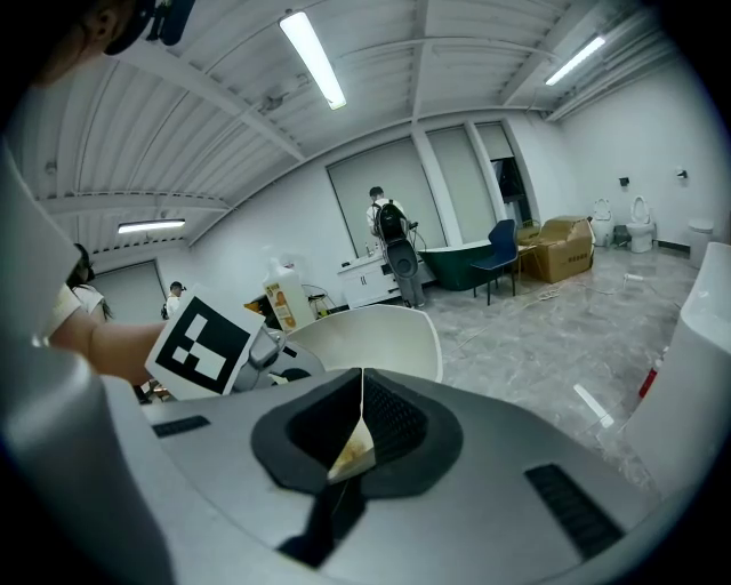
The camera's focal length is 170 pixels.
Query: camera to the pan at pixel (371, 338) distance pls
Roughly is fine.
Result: approx. 33 cm
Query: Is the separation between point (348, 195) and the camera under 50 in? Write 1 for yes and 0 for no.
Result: 0
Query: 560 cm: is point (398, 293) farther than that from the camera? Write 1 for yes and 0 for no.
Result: 0
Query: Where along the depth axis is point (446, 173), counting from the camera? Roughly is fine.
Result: approx. 242 cm
